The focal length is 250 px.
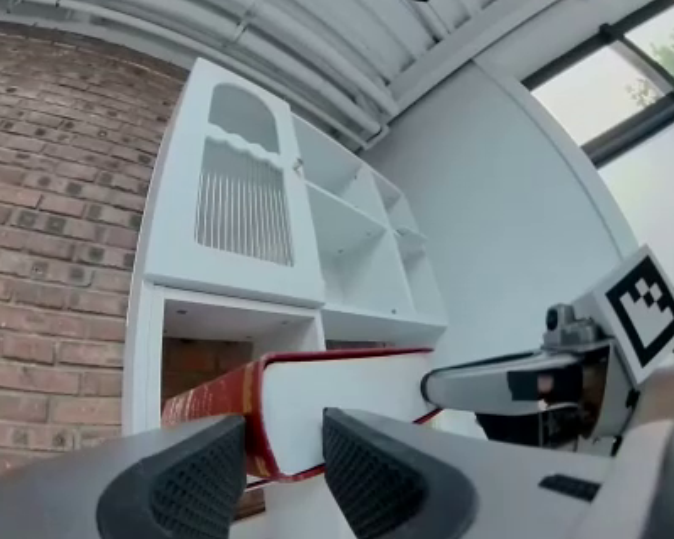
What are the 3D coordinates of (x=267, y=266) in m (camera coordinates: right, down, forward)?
(-0.106, -0.006, 0.383)

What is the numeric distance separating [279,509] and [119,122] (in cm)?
115.8

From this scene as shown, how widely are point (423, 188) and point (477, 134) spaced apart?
0.436 meters

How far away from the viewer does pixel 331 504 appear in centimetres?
31.1

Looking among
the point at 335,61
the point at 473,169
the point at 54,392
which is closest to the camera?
the point at 54,392

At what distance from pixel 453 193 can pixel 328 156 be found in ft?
2.452

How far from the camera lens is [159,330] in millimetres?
240

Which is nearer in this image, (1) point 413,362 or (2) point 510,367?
(2) point 510,367

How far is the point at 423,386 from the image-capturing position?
169 millimetres

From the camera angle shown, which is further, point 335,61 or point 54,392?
point 335,61

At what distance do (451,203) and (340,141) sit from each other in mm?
928

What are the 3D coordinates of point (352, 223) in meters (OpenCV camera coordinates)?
(0.048, -0.141, 0.793)

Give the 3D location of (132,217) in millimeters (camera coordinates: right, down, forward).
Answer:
(-517, -150, 523)

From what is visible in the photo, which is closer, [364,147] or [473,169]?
[473,169]

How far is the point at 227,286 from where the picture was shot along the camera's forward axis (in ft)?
1.035

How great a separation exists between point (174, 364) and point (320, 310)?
35.5cm

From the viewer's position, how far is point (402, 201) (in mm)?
1207

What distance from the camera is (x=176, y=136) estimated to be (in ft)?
1.154

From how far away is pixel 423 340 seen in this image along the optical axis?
3.350 feet

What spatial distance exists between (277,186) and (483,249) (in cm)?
97.6

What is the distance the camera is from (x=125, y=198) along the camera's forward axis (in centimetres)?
52.5

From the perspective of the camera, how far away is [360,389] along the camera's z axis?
137 millimetres

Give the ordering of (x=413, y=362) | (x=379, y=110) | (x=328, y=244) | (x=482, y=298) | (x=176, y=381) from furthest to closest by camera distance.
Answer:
(x=379, y=110) > (x=482, y=298) > (x=328, y=244) > (x=176, y=381) > (x=413, y=362)
